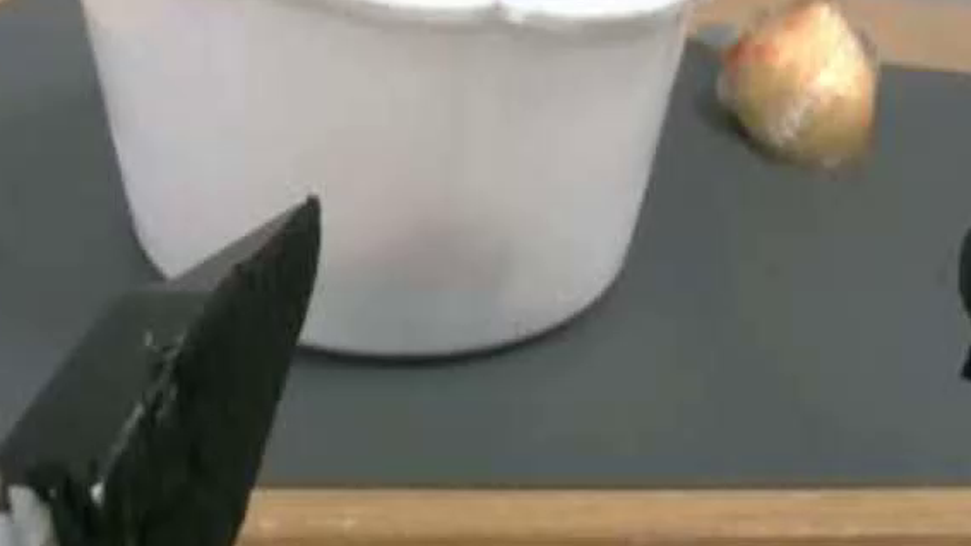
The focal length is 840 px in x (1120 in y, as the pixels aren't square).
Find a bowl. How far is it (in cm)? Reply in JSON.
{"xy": [384, 77], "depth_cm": 23.1}
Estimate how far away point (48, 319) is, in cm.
26.6
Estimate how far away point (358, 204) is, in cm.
24.8
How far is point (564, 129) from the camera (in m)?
0.26
